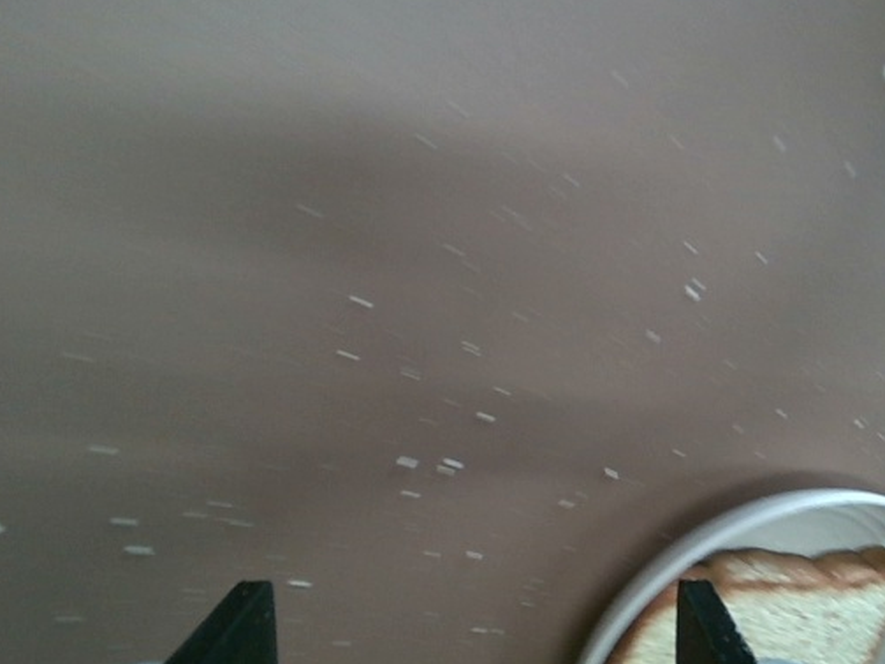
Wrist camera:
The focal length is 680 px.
- If an object at the centre and the slice seen at (x=819, y=612) were listed from right to left, would the slice seen at (x=819, y=612) be listed before or after the centre object?
- before
- If the image were rotated by two quarter turns, would the beige plate seen at (x=806, y=522) sit on the right or left?
- left
